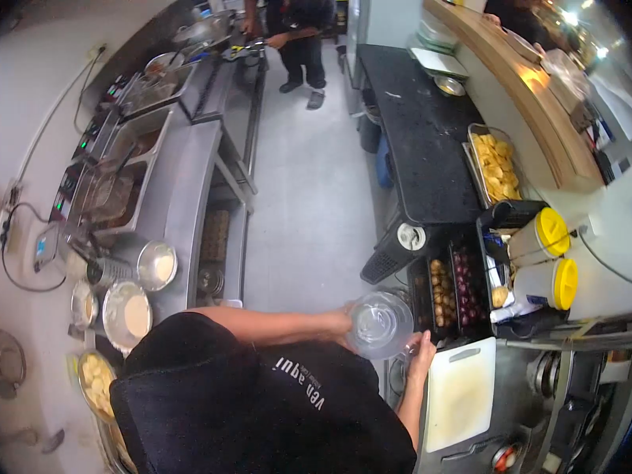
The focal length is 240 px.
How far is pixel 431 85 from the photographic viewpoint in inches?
39.90

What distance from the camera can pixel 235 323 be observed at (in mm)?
356

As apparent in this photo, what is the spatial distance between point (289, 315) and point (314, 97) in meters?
2.024

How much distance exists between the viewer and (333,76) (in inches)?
72.82

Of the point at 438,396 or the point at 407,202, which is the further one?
the point at 407,202

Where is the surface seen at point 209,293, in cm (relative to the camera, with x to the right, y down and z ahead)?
(-56.8, 30.1, 119.0)

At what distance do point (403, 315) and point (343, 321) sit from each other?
183 millimetres

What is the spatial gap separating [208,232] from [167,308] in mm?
748

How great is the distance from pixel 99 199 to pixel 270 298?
3.506 feet

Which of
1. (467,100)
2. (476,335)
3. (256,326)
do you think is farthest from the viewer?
(467,100)

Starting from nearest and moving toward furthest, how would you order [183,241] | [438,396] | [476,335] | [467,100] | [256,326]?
[256,326] → [438,396] → [183,241] → [476,335] → [467,100]

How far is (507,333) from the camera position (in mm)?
562

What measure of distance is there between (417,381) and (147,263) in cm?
80.7

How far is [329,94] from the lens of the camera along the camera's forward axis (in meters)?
1.885

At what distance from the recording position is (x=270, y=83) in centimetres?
199.7

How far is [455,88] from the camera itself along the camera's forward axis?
0.956 m

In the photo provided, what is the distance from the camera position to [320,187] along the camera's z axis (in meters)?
1.650

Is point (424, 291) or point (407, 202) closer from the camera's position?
point (407, 202)

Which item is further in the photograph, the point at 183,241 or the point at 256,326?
the point at 183,241

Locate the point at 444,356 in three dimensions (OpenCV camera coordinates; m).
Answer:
(0.373, 0.335, 0.563)

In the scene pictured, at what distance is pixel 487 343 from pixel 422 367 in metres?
0.371

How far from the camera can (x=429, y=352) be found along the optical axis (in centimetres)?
39.4

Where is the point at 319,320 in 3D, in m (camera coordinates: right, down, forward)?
(0.007, 0.152, 0.425)
